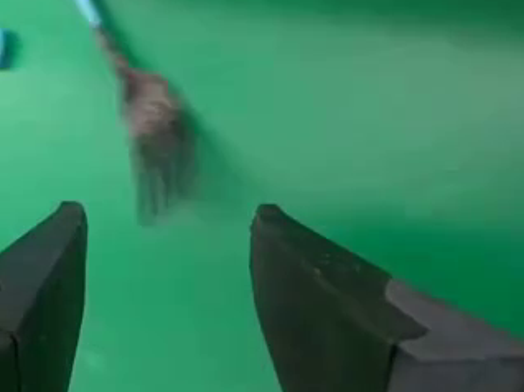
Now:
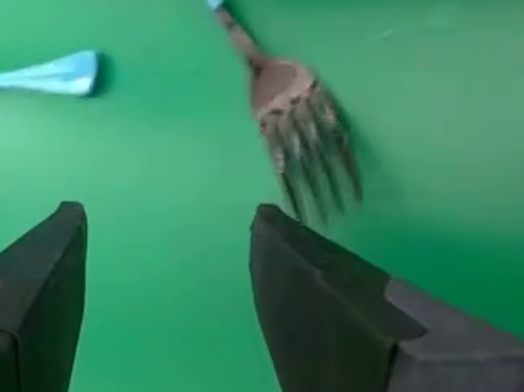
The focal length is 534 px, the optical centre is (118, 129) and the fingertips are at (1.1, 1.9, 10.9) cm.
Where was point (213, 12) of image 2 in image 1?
[92, 30]
